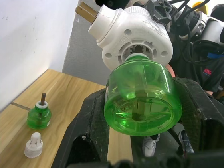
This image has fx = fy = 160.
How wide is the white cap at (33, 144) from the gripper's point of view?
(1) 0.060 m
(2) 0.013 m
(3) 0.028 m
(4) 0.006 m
3

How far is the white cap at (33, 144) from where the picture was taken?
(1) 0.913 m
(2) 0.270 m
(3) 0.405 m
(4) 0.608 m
2

